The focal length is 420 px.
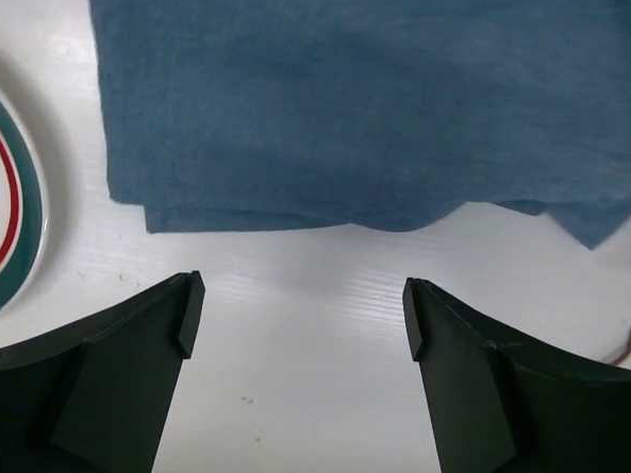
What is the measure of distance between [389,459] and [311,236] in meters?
0.217

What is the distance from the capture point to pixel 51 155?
0.249m

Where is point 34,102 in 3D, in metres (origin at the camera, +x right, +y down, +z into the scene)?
(-0.162, -0.077, 0.239)

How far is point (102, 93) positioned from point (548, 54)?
26.7 cm

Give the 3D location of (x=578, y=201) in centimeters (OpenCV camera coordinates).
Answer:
(18.3, -2.4, 28.8)

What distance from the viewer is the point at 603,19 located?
0.821 feet

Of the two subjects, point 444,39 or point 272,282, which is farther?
point 272,282

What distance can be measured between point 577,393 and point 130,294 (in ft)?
0.922

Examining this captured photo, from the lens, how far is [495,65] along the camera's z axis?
0.254m

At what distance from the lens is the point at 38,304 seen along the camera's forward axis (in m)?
0.279

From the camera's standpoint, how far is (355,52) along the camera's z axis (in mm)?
244

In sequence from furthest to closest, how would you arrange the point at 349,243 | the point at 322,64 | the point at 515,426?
the point at 349,243, the point at 322,64, the point at 515,426

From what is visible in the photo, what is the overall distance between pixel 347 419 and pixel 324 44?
0.912 feet

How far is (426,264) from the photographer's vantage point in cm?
29.8

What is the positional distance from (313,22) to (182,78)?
0.081 m

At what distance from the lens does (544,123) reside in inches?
10.49

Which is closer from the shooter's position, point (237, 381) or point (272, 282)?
point (272, 282)

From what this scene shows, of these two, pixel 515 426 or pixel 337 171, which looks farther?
pixel 337 171

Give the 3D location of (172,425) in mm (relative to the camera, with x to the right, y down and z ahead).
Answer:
(-111, 147, 322)

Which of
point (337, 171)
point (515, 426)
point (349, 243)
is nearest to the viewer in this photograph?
point (515, 426)

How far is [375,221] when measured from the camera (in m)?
0.280

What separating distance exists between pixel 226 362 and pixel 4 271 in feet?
0.504

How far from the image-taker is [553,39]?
0.252 meters
